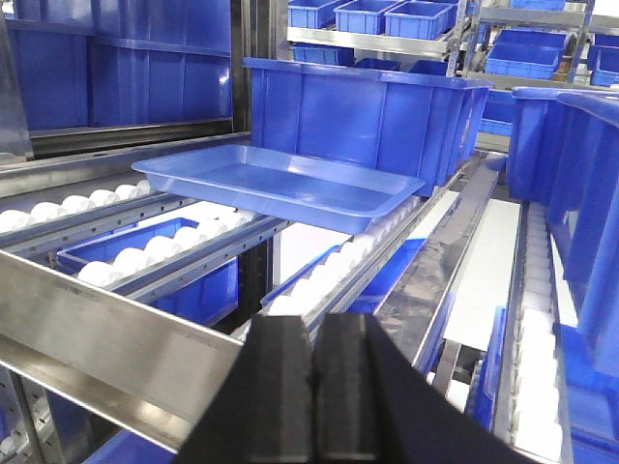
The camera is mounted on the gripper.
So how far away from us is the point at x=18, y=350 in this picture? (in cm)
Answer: Around 36.5 cm.
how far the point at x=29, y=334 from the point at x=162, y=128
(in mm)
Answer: roughly 573 mm
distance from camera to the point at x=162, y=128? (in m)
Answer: 0.870 m or so.
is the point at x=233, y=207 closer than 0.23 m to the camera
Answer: no
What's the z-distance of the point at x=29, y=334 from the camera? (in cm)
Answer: Its depth is about 35.6 cm.
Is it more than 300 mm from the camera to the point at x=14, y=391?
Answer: yes
